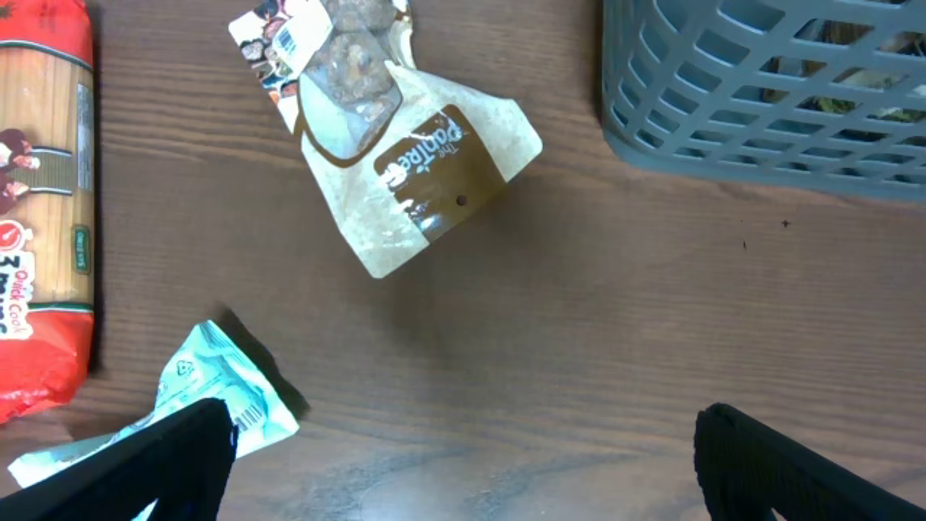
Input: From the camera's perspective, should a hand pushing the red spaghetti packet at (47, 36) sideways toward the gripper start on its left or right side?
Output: left
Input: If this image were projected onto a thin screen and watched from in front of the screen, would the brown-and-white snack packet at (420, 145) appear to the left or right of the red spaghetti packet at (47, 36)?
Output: right
